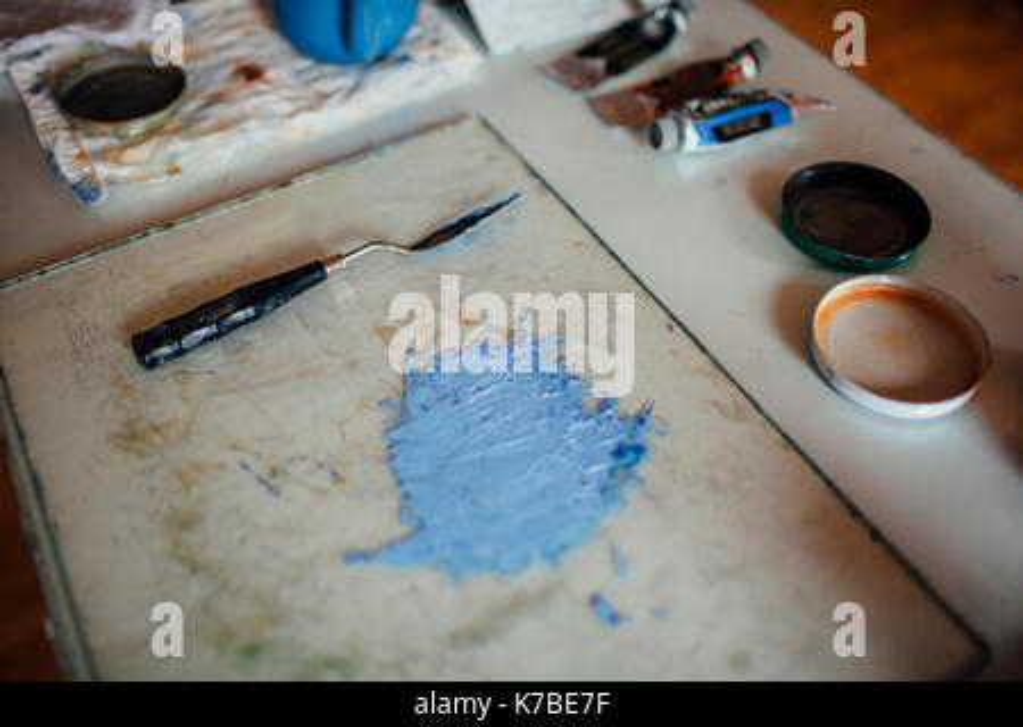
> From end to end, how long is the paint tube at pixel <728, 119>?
105mm
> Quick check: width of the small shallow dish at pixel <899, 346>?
84mm
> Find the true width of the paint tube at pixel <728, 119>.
26mm
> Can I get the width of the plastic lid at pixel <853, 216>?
78mm
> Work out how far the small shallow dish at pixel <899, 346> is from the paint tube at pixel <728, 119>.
170mm
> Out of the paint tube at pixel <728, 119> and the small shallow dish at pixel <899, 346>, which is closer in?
the small shallow dish
